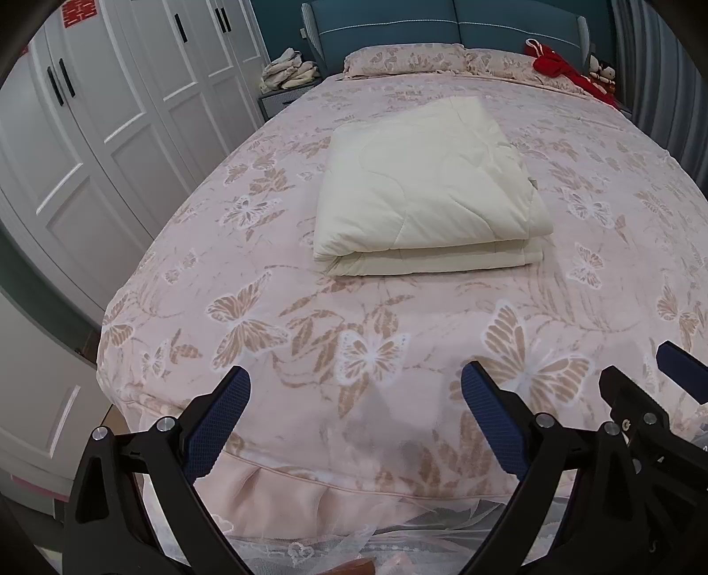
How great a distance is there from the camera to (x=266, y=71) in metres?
1.349

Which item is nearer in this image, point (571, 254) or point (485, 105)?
point (571, 254)

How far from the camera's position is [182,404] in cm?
24.3

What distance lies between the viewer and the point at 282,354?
26.7 centimetres

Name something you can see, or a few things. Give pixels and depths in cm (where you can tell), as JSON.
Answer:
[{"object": "cream quilted comforter", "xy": [424, 186], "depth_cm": 24.2}, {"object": "grey-blue nightstand", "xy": [283, 100], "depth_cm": 149.6}, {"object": "pink butterfly-print cover", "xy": [376, 349], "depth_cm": 25.5}, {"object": "teal padded headboard", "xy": [442, 22]}]

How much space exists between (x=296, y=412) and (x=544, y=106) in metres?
1.163

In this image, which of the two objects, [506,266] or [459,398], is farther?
[506,266]

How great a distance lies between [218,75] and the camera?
1.100m

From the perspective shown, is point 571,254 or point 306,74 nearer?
point 571,254

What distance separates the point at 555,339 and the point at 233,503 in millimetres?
349

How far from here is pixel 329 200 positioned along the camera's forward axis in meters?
0.282

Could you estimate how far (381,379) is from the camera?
235mm

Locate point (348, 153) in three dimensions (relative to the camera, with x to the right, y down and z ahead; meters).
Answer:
(-0.006, -0.164, 0.305)

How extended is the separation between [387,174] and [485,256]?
135 millimetres

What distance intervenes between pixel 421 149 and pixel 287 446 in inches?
12.89

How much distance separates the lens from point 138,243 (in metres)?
0.888

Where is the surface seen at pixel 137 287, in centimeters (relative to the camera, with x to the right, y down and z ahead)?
(-40.0, -0.1, 39.0)

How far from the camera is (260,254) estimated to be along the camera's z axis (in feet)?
1.222
